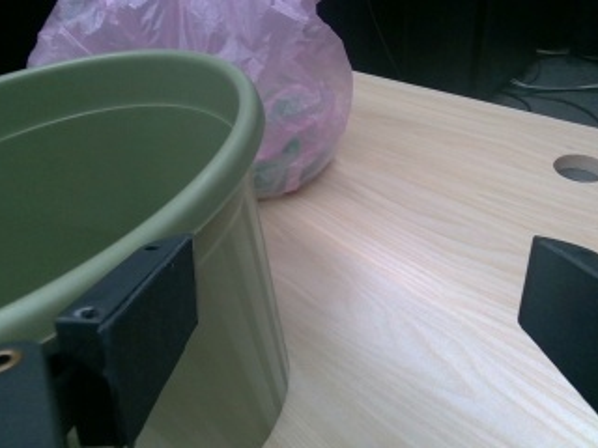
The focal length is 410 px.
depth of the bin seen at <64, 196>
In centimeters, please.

27.8 cm

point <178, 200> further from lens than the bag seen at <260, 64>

no

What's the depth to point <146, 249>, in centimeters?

8.7 cm

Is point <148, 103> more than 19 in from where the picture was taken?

no

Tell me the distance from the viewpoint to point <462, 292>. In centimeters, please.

31.5 cm

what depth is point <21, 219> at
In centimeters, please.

26.8 cm

